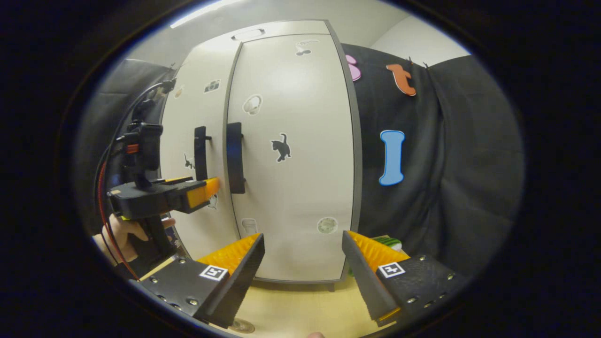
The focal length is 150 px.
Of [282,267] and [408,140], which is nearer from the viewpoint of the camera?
[282,267]

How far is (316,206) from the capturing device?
0.288 m

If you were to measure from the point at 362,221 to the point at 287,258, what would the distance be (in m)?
0.514

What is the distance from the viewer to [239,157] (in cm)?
24.9

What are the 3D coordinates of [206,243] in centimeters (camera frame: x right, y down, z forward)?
(-22.9, 19.4, 27.2)

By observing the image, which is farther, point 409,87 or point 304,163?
point 409,87

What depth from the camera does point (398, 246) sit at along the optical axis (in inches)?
17.38

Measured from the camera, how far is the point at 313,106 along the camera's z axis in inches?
10.30

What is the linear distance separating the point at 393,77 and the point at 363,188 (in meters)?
0.725

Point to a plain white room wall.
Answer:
(413, 44)

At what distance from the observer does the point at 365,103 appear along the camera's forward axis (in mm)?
589

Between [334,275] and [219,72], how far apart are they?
2.098 ft

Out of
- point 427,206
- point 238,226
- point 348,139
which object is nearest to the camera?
point 348,139

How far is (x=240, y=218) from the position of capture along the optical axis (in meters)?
0.303

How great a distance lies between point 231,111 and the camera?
271 mm

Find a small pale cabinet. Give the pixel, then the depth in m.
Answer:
(291, 197), 0.288 m

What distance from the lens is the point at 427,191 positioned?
62.6 centimetres

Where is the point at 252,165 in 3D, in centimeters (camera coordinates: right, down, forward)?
(-9.5, -1.7, 28.4)

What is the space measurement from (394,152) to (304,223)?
59.0 centimetres
